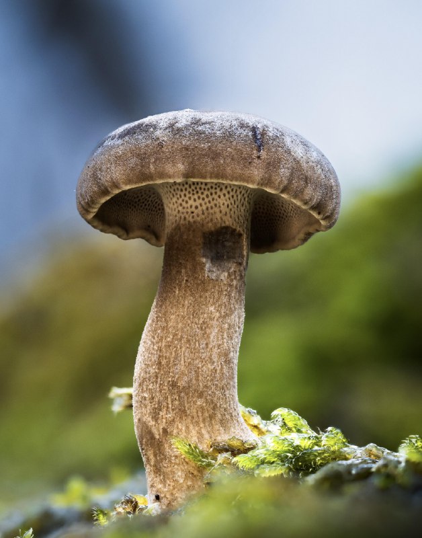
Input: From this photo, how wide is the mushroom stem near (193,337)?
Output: Just about 1.5 centimeters.
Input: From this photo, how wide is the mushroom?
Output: Just about 4.0 centimeters.
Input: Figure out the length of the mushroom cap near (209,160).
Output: I make the mushroom cap near (209,160) about 3.8 centimeters.
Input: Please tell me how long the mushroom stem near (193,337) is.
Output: My estimate is 5.3 centimeters.
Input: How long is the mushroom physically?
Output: It's about 6.3 centimeters long.
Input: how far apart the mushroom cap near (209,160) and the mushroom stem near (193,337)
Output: Best guess: 2.9 centimeters.
